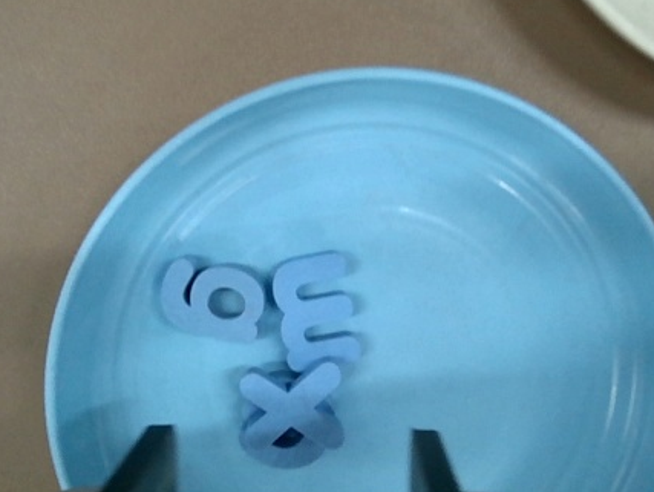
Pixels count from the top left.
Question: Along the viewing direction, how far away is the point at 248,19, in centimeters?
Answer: 18.7 centimeters

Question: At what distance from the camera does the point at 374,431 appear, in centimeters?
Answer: 20.3 centimeters

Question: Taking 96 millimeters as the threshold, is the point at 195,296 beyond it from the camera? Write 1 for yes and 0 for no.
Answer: 1

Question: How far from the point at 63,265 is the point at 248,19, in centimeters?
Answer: 10.0 centimeters

